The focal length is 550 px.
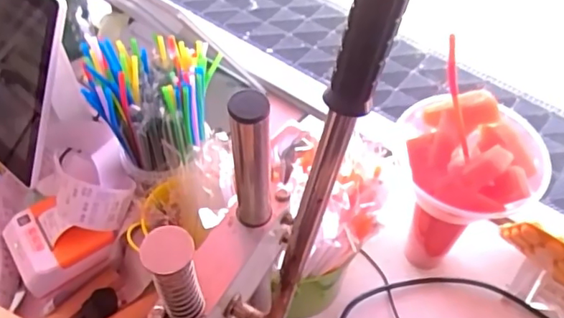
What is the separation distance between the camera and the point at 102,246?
686 millimetres

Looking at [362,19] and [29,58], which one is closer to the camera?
[362,19]

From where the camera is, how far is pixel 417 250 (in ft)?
2.417

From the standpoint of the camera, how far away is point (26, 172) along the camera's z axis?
0.700 metres

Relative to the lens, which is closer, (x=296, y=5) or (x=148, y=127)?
(x=148, y=127)

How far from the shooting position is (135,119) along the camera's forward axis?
0.619 m

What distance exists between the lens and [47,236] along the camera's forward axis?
677 mm

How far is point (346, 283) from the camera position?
28.36 inches

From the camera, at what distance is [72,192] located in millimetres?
660

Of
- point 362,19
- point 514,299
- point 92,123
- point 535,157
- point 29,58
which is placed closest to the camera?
point 362,19

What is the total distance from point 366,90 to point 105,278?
545 millimetres

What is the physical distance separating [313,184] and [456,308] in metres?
0.491

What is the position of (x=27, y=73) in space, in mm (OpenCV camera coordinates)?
(-309, -104, 665)

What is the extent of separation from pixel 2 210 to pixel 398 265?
1.800 feet

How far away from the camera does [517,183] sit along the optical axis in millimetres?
545

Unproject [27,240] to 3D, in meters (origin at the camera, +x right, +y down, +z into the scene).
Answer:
(-0.318, 0.101, 0.684)

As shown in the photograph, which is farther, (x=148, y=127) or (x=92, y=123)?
(x=92, y=123)

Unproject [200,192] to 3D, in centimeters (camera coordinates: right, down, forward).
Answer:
(-8.8, 3.7, 59.4)

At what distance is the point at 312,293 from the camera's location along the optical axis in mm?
706

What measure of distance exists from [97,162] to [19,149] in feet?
0.340

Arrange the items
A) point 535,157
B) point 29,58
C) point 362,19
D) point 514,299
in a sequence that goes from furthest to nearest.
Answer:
1. point 514,299
2. point 29,58
3. point 535,157
4. point 362,19
